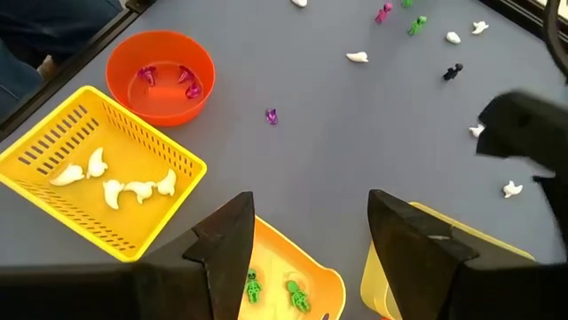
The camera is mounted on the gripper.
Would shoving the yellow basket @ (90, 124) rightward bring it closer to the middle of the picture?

yes

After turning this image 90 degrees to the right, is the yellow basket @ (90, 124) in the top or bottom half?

top

